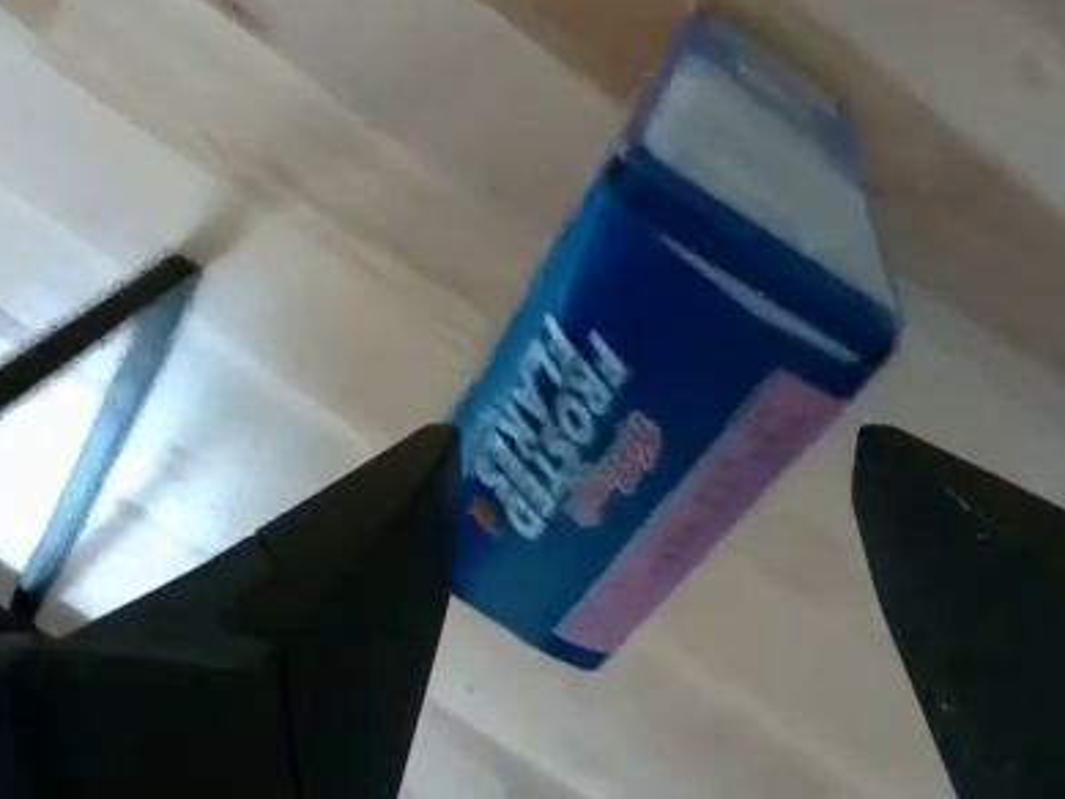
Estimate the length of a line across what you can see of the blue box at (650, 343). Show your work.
Real span ≈ 3.9 cm
Opposite edges: (536, 274), (812, 441)
Span in the image = √((812 - 536)² + (441 - 274)²) = 323 px
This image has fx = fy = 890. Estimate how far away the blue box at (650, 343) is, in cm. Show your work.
Distance = focal length × real span / span in the image = 890 × 3.9 / 323 = 10.7 cm
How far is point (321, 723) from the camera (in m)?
0.065
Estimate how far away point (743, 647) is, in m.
0.289
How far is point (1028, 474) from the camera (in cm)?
24.1
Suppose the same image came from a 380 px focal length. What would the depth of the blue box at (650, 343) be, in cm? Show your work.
Distance = focal length × real span / span in the image = 380 × 3.9 / 323 = 4.6 cm
